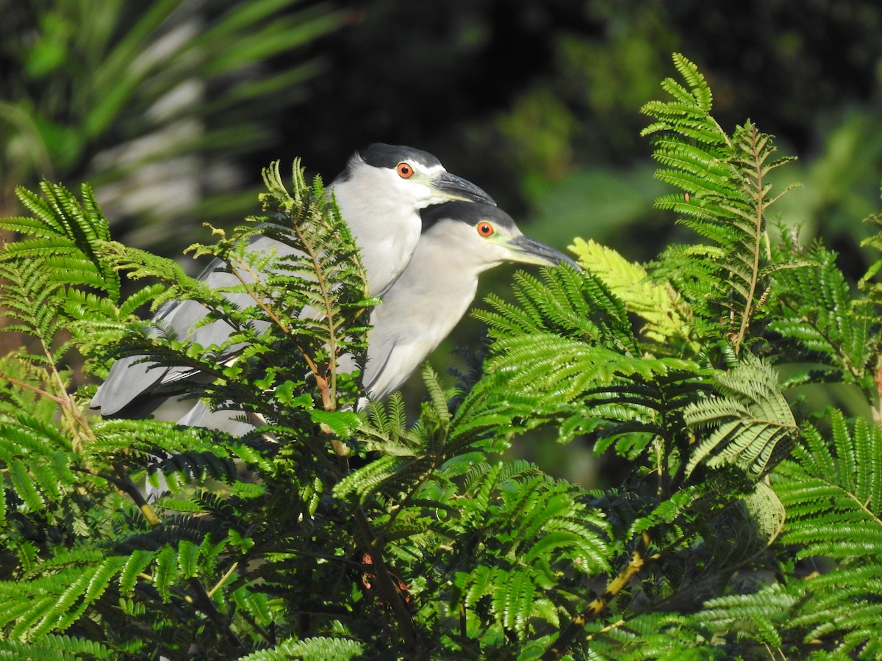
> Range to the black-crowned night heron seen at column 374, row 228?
1.70 m
